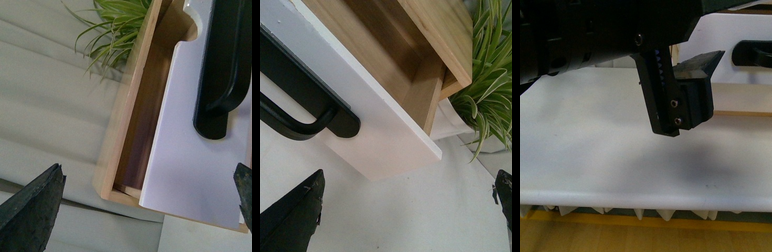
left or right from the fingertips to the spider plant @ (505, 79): right
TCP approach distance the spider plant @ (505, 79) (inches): 7.6
